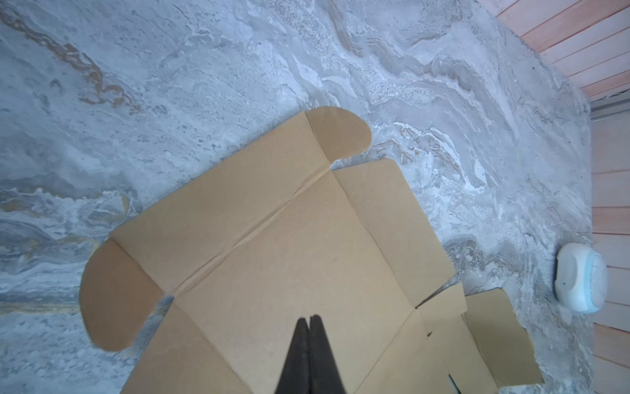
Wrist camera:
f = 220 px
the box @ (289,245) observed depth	6.8 inches
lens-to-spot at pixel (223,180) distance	6.0 inches
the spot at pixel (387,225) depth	8.4 inches
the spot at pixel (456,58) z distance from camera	10.8 inches
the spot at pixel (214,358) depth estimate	5.7 inches
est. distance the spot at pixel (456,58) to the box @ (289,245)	11.8 inches
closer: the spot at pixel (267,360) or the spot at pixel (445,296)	the spot at pixel (267,360)
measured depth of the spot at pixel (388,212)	8.4 inches
